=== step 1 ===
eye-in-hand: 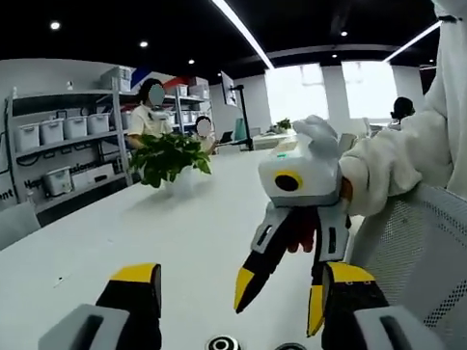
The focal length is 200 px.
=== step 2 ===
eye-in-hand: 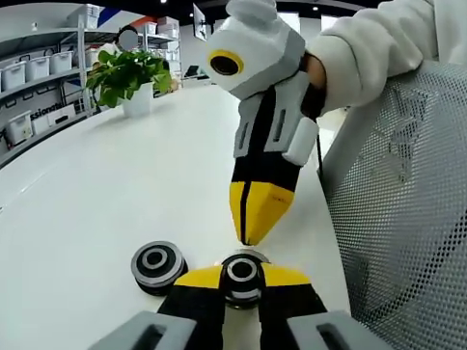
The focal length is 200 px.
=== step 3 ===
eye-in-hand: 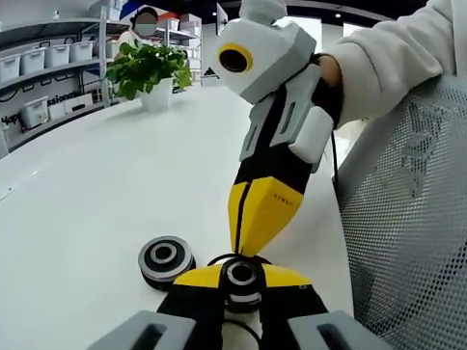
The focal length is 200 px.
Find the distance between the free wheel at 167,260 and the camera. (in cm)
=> around 13 cm
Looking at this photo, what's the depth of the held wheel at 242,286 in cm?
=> around 12 cm
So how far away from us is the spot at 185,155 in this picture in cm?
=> around 34 cm
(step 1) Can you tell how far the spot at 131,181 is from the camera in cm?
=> around 246 cm
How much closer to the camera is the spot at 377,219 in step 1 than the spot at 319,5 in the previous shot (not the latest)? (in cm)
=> 336 cm
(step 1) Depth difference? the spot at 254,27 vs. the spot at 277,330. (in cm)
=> around 328 cm
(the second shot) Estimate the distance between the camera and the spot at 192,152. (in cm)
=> around 35 cm
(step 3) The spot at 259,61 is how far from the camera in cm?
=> around 13 cm
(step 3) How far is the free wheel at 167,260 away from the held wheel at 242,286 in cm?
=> around 5 cm
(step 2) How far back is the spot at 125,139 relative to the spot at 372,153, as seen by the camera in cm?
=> around 28 cm
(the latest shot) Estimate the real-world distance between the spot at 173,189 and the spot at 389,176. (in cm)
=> around 26 cm
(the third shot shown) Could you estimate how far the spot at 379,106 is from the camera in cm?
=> around 17 cm
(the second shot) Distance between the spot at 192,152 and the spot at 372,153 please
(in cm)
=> around 28 cm
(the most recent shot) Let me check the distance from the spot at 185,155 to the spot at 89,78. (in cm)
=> around 291 cm
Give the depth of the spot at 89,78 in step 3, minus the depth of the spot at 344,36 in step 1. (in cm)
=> -144 cm
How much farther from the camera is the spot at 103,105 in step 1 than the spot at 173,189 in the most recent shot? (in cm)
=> 226 cm
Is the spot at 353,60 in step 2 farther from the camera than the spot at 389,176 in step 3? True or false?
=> false
